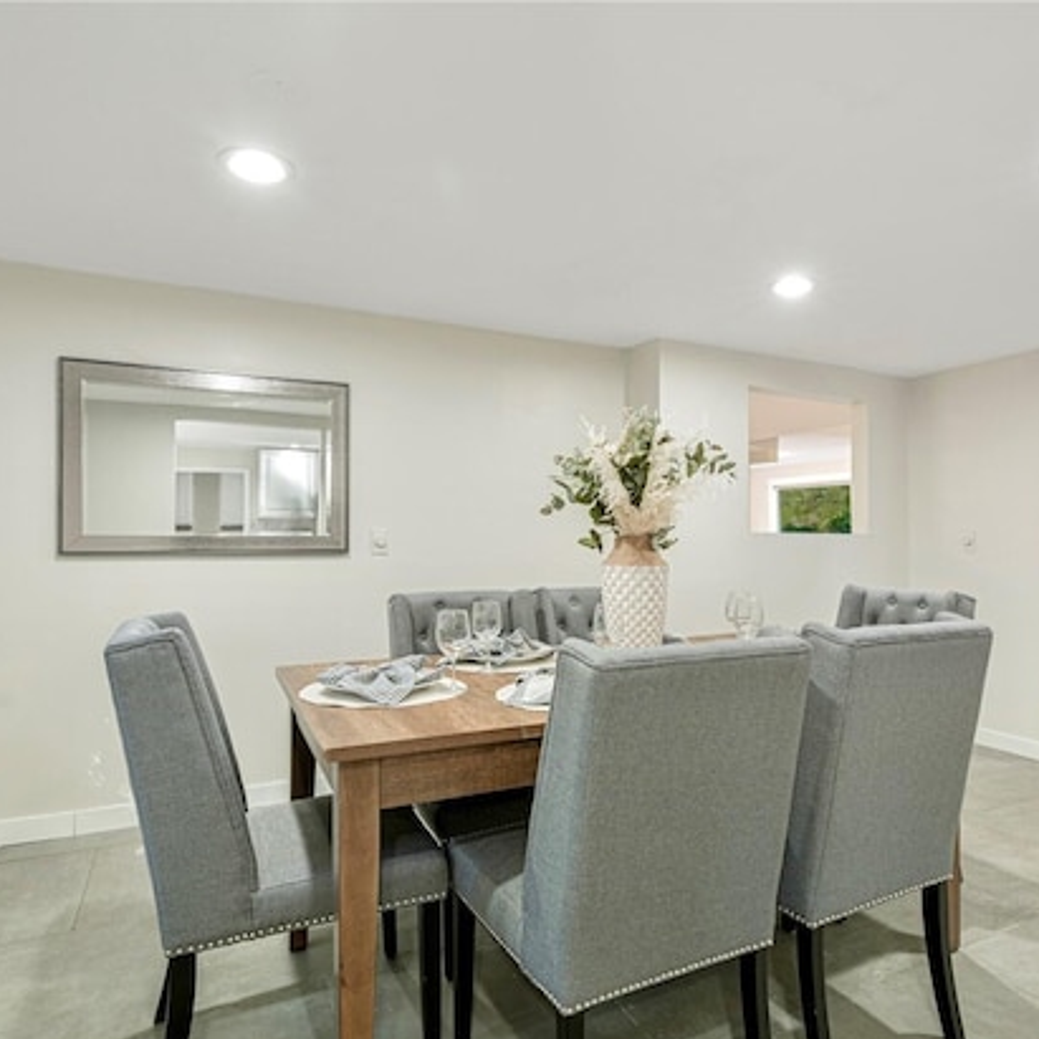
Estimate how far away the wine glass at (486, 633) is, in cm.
233.2
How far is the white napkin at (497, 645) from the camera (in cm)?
227.6
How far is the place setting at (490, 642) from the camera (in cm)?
227.0
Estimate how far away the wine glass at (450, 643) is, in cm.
219.1
